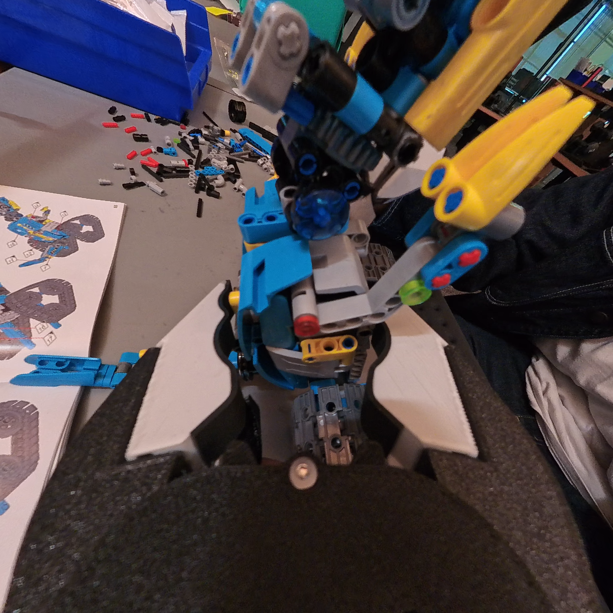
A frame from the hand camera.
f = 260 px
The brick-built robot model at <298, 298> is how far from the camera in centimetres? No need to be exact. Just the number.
8
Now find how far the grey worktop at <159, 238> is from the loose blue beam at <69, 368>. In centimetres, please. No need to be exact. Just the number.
14
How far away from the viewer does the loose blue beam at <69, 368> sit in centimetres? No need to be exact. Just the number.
16
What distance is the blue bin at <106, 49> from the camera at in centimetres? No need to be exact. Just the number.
32
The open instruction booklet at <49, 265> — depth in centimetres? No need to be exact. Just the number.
20
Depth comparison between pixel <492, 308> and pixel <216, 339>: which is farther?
pixel <492, 308>
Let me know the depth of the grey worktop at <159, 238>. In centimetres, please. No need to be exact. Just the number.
26
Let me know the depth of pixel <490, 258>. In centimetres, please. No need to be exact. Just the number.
37
